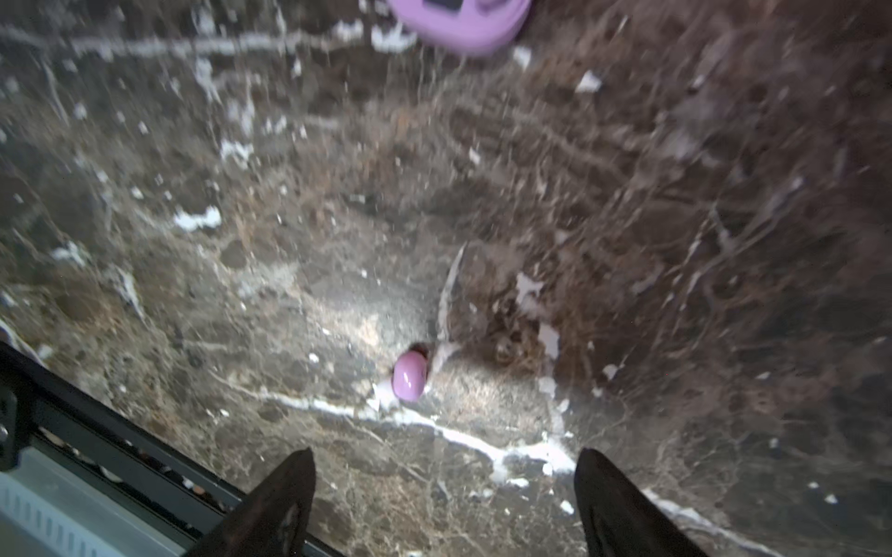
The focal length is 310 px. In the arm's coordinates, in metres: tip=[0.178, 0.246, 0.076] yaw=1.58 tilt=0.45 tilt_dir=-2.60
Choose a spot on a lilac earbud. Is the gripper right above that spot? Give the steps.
Lilac earbud: at (410, 368)
Where the gripper would land: (467, 388)
Gap right in the image ≈ -0.025 m
Gap up in the image ≈ 0.012 m
Image right, in the arm's axes = (cos(yaw), sin(yaw)) = (cos(1.58), sin(1.58)) = (-0.009, 1.000)
Image up, in the arm's axes = (-sin(yaw), cos(yaw)) = (-1.000, -0.009)
Move = gap right × image right + gap up × image up = -0.025 × (-0.009, 1.000) + 0.012 × (-1.000, -0.009) = (-0.012, -0.025) m
Target = tip + move = (0.178, 0.246) + (-0.012, -0.025) = (0.166, 0.221) m
Length of the move = √((-0.012)² + (-0.025)²) = 0.028 m
Lined up (within 0.02 m)? 0.028 ≥ 0.02, so no
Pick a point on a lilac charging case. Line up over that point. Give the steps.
Lilac charging case: at (468, 26)
Where the gripper would land: (467, 388)
Gap right in the image ≈ 0.003 m
Gap up in the image ≈ 0.139 m
Image right, in the arm's axes = (cos(yaw), sin(yaw)) = (cos(1.58), sin(1.58)) = (-0.009, 1.000)
Image up, in the arm's axes = (-sin(yaw), cos(yaw)) = (-1.000, -0.009)
Move = gap right × image right + gap up × image up = 0.003 × (-0.009, 1.000) + 0.139 × (-1.000, -0.009) = (-0.139, 0.002) m
Target = tip + move = (0.178, 0.246) + (-0.139, 0.002) = (0.039, 0.248) m
Length of the move = √((-0.139)² + 0.002²) = 0.139 m
Lined up to begin with (within 0.02 m)? 0.139 ≥ 0.02, so no
